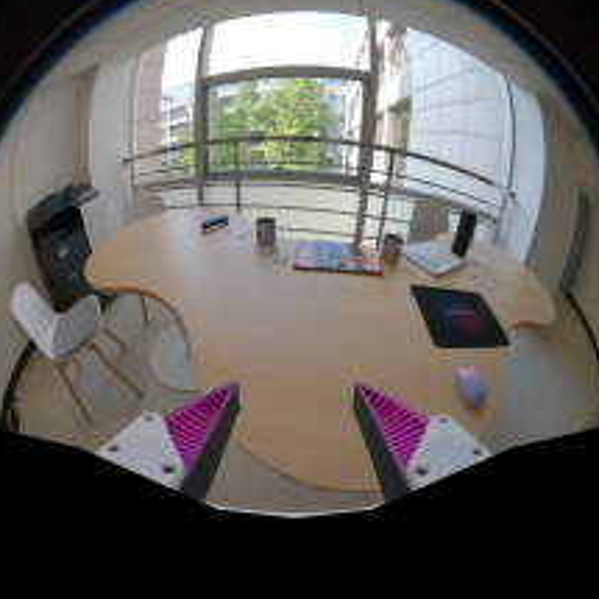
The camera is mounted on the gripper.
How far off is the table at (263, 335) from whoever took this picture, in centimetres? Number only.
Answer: 50.4
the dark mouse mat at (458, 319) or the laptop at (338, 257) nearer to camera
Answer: dark mouse mat
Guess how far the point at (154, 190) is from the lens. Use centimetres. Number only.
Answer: 208.8
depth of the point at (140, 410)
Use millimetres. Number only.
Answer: 1006
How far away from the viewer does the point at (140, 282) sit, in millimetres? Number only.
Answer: 639
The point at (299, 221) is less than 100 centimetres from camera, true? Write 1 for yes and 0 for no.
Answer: 0
